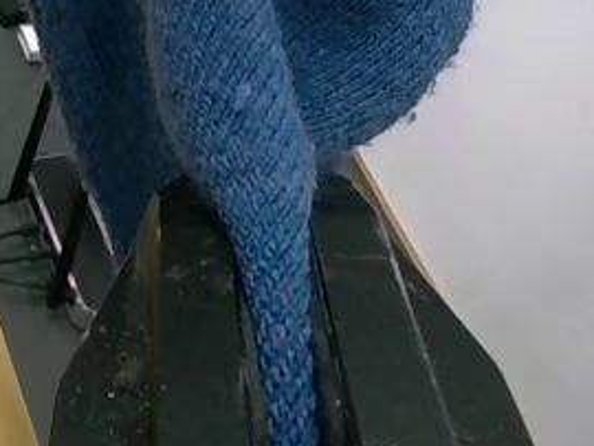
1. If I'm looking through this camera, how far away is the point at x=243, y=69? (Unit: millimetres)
79
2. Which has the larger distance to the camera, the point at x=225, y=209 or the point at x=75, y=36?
point at x=75, y=36
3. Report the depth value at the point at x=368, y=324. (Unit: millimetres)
70
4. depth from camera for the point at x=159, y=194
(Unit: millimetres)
80
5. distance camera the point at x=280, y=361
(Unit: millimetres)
70
